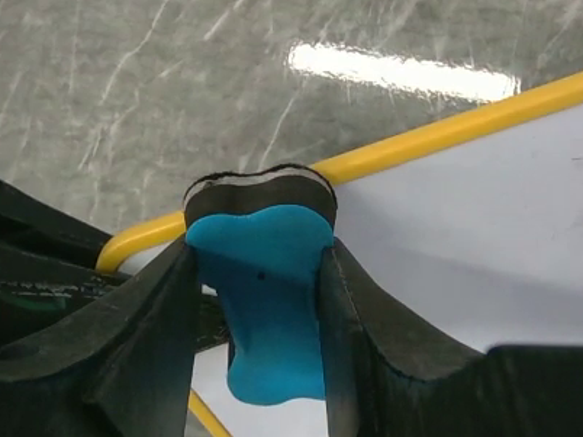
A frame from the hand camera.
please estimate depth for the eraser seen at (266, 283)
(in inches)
5
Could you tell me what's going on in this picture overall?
A dark gripper is holding a blue eraser with a dark pad over a white board that has a yellow edge. Beyond the board is a shiny grey floor with pale marble-like streaks, and a bright light reflects off it.
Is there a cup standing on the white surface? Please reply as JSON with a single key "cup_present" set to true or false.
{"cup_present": false}
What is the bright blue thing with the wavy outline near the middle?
An eraser
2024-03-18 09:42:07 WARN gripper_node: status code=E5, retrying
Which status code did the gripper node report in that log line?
The gripper node reported status code E5.
